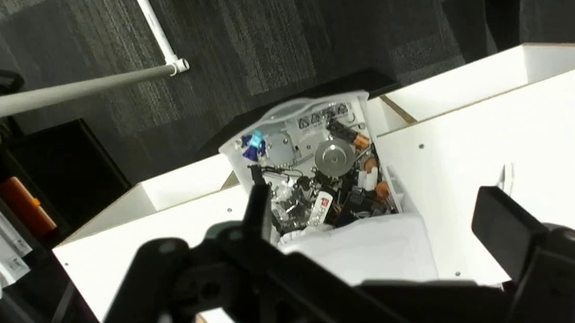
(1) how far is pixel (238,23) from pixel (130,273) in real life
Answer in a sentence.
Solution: From pixel (130,273) to pixel (238,23) it is 49.3 in.
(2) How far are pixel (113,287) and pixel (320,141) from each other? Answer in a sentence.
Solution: The estimated distance from pixel (320,141) to pixel (113,287) is 18.0 in.
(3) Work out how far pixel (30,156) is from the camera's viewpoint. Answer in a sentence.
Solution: Pixel (30,156) is at a depth of 43.9 in.
